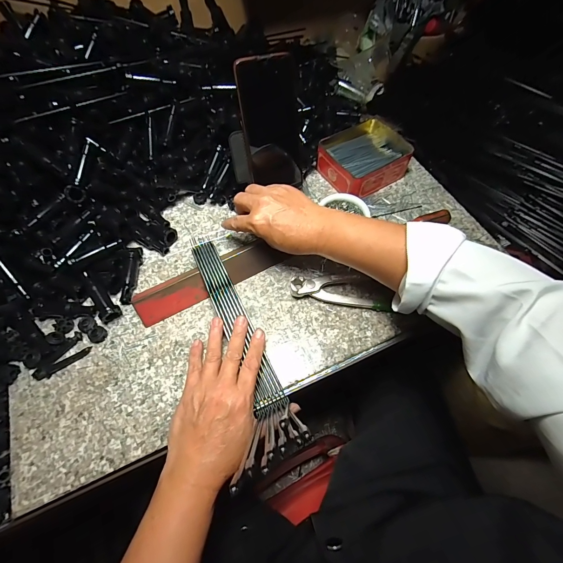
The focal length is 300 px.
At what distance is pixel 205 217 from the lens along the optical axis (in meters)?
0.46

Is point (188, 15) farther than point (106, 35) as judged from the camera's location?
Yes

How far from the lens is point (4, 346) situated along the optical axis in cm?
34.5

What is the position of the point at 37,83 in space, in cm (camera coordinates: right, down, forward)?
(-34.1, -27.6, 42.7)

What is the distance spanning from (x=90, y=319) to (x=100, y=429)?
0.418 ft

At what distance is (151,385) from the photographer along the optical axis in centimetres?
34.1

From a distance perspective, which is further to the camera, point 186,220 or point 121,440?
point 186,220

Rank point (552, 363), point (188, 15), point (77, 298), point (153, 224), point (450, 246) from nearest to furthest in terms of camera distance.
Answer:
point (552, 363), point (450, 246), point (77, 298), point (153, 224), point (188, 15)

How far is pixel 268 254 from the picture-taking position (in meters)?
0.41

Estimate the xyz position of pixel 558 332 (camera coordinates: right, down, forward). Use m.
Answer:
(0.207, 0.038, 0.228)

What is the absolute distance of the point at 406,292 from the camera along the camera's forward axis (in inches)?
11.37

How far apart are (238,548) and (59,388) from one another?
0.919ft

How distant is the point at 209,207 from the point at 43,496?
0.39 metres

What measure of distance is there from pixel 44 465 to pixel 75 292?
187 millimetres

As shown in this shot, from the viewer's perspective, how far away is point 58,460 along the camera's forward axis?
0.30 metres

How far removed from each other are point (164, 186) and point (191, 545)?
417 millimetres

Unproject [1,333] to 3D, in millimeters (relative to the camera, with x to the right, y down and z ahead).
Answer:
(-324, 61, 353)

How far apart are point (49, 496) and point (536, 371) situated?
1.436 ft

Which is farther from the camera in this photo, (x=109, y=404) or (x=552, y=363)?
(x=109, y=404)

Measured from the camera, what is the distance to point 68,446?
312 mm

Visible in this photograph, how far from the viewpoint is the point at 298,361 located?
0.35 meters

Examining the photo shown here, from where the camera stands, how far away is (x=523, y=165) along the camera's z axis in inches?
18.50

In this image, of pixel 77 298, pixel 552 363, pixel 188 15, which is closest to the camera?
pixel 552 363
